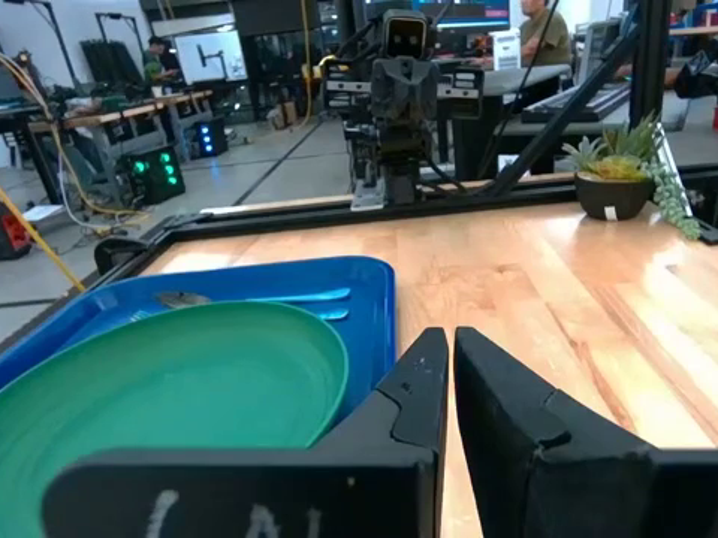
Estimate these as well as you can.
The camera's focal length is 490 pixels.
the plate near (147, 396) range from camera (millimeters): 395
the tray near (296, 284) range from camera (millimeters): 567
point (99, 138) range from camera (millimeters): 4284
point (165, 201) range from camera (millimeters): 4792
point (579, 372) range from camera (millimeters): 353
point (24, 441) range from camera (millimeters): 347
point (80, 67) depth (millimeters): 4769
